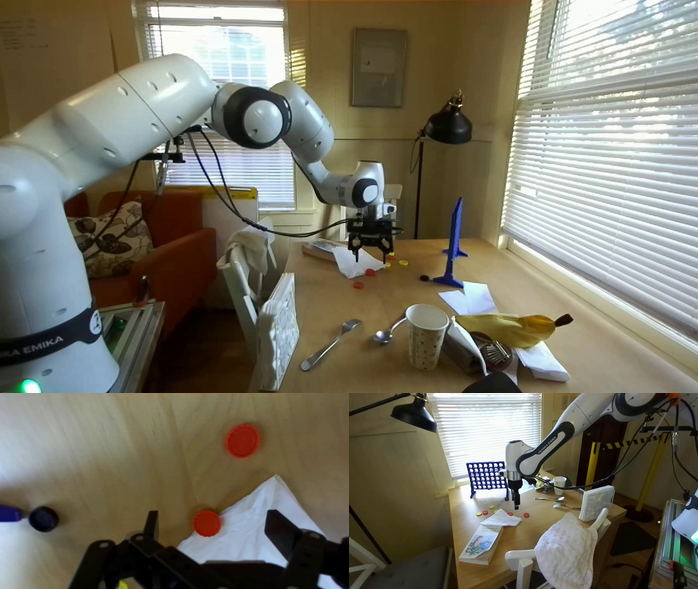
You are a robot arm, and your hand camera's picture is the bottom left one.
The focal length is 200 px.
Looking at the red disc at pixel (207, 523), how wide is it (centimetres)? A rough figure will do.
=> about 3cm
